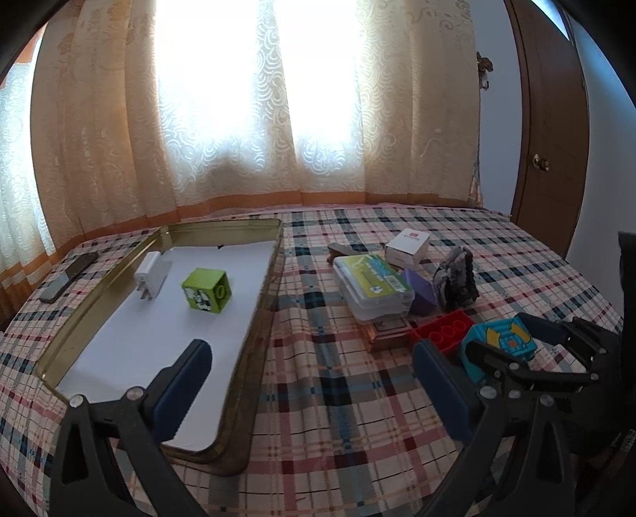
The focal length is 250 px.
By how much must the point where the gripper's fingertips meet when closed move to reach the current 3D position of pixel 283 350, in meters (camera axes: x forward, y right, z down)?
(0.068, -0.023, 0.031)

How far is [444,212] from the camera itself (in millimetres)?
501

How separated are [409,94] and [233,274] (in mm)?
492

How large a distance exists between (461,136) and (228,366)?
654 mm

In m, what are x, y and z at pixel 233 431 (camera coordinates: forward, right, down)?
(0.103, -0.040, 0.083)

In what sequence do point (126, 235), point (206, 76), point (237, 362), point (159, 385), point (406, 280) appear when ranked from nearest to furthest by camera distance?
1. point (159, 385)
2. point (237, 362)
3. point (406, 280)
4. point (206, 76)
5. point (126, 235)

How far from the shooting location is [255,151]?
1.413ft

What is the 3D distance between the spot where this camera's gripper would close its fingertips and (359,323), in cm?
8.0

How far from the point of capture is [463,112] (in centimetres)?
40.4

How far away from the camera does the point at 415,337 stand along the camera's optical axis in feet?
0.583

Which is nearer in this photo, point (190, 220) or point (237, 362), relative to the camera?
point (237, 362)

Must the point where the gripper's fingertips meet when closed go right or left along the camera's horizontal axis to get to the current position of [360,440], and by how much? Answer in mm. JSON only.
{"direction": "right", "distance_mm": 32}

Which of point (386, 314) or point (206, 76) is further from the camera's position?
point (206, 76)

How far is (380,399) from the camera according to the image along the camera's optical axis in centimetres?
15.5

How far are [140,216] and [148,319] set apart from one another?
14.67 inches

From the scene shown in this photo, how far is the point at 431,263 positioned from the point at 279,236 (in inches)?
8.32

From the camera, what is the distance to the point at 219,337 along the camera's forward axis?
20.3cm

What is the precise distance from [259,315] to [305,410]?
7.5 centimetres

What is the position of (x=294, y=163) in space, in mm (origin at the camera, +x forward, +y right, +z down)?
(457, -34, -219)

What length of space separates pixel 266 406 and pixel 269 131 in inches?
17.53

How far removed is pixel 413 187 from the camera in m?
0.521

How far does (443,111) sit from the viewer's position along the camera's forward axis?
403mm

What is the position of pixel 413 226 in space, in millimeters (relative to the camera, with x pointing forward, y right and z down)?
(428, 195, -88)

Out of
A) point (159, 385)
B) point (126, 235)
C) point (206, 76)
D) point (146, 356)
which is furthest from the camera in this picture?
point (126, 235)

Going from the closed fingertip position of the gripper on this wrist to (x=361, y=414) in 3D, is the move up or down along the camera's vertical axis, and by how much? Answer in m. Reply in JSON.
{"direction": "down", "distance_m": 0.064}

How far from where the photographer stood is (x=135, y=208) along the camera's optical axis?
0.442 m

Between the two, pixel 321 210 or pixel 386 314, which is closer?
pixel 386 314
